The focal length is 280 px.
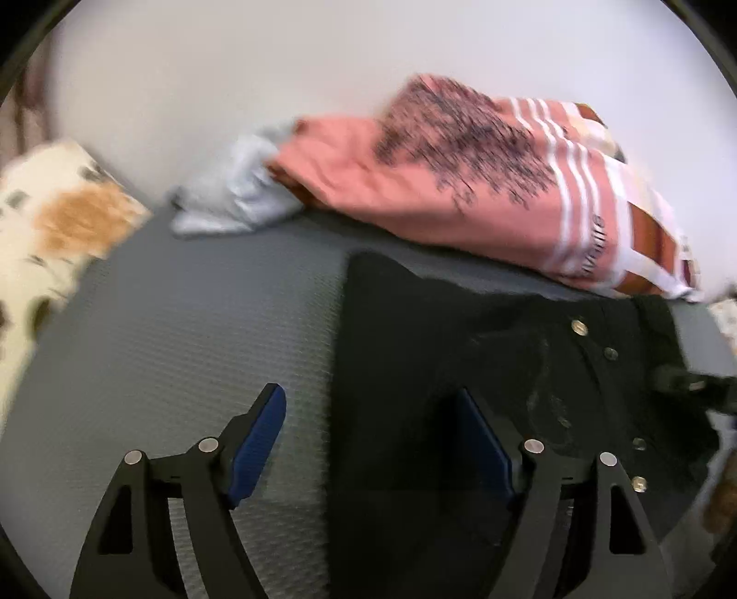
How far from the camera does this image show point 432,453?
0.325ft

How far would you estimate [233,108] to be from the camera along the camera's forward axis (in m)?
0.285

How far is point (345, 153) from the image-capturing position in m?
0.240

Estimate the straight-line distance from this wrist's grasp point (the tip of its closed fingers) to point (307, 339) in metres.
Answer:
0.066

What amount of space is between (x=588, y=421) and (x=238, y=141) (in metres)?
0.401

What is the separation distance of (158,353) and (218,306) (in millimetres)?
60

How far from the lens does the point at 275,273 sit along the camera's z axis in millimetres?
223

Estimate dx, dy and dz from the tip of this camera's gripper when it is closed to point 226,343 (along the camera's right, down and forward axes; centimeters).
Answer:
(-9.5, -1.4, 4.1)

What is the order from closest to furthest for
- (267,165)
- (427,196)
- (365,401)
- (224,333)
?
(365,401)
(224,333)
(427,196)
(267,165)

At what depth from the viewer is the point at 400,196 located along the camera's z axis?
0.723ft

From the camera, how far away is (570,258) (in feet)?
0.696

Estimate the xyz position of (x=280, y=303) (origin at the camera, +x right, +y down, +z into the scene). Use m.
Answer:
(-0.065, -0.006, 0.200)

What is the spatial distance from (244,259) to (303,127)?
15.0 centimetres

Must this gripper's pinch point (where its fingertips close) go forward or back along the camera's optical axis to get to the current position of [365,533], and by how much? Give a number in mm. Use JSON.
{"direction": "back", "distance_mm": 49}

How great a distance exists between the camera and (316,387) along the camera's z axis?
0.158m

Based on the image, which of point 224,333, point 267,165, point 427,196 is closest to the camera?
point 224,333

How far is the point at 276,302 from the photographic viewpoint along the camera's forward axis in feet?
0.660

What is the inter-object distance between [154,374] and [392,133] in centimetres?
28.3

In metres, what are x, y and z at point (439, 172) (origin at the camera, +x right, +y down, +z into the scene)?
(0.060, -0.120, 0.216)

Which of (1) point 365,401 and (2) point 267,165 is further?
(2) point 267,165

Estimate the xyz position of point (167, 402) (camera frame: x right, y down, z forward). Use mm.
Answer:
(-124, 55, 135)

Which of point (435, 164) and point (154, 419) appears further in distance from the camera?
point (435, 164)

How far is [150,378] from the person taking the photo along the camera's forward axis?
5.64 inches

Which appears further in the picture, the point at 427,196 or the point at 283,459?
the point at 427,196

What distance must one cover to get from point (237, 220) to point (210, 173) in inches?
3.25

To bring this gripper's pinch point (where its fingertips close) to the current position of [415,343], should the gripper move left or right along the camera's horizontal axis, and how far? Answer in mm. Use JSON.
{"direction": "right", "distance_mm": 22}

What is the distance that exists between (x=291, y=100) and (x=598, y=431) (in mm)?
444
